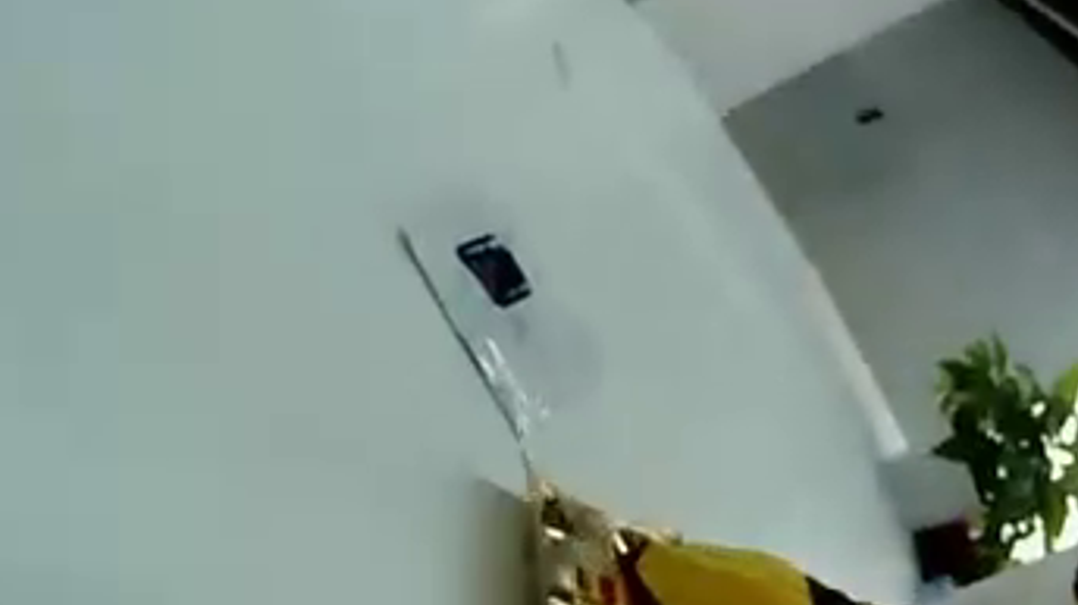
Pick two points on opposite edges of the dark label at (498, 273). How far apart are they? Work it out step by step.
Actual size ≈ 2.4 cm
Edge pixels: (471, 239), (522, 302)
Size in pixels = sqrt((522 - 471)^2 + (302 - 239)^2) = 81 px
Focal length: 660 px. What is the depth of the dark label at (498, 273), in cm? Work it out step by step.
Distance = focal length * actual size / size in pixels = 660 * 2.4 / 81 = 19.6 cm
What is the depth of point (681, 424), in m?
0.266
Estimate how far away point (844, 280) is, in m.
2.613
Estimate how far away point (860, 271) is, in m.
2.578
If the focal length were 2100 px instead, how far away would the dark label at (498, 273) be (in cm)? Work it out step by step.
Distance = focal length * actual size / size in pixels = 2100 * 2.4 / 81 = 62.2 cm
